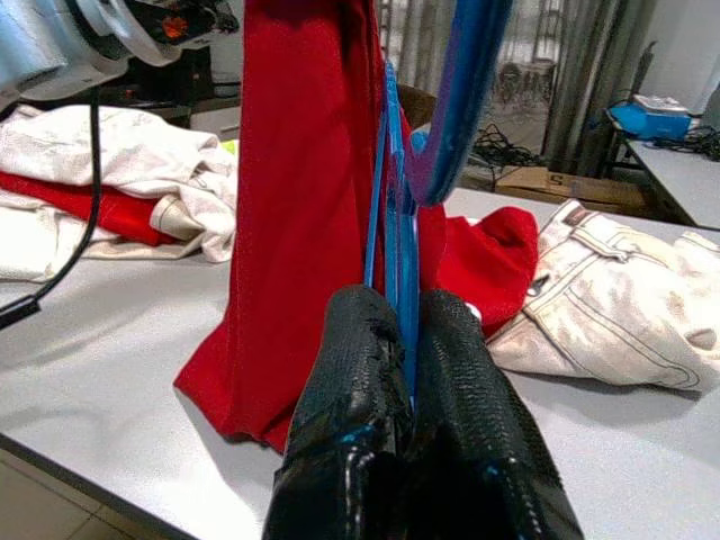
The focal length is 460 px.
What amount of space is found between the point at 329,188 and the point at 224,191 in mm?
380

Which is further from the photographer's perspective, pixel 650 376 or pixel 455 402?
pixel 650 376

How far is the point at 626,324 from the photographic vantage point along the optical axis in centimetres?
33.0

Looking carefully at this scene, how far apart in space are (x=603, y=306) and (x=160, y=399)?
0.341m

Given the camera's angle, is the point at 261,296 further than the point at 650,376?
No

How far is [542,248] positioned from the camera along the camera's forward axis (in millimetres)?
406

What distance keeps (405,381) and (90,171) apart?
0.574 metres

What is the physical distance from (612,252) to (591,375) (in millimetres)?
107

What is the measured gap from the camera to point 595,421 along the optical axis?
0.332 m

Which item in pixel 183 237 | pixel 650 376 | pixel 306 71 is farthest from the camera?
pixel 183 237

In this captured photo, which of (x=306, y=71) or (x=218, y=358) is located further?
(x=218, y=358)

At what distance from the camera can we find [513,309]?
353 millimetres

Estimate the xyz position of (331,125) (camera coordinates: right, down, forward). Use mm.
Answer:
(-13, -71, 230)

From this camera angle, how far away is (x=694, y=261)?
19.36 inches

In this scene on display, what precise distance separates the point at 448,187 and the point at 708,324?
357 millimetres

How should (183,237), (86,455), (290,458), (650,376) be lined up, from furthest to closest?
(183,237), (650,376), (86,455), (290,458)

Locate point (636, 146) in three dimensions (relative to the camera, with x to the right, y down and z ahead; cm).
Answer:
(79.7, -33.6, 127.4)

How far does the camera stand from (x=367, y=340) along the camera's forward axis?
7.1 centimetres

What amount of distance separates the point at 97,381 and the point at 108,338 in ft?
0.191

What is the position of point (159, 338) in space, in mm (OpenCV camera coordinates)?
(-172, 64, 397)

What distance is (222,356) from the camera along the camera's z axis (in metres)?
0.340

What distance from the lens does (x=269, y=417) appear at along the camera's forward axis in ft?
0.892

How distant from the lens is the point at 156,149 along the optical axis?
562 millimetres
